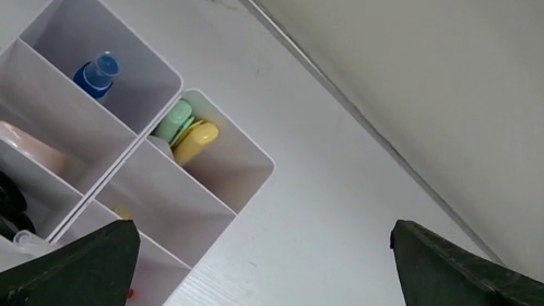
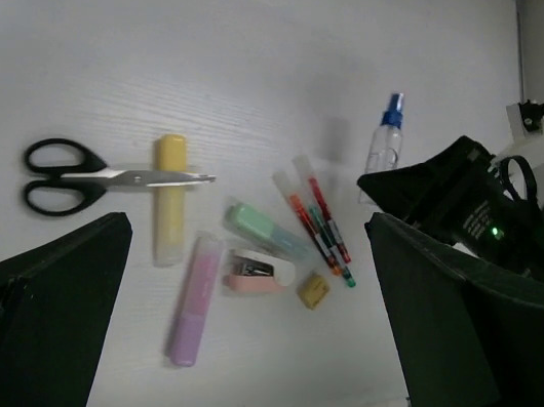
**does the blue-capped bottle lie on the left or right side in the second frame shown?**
right

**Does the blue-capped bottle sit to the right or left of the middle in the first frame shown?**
left

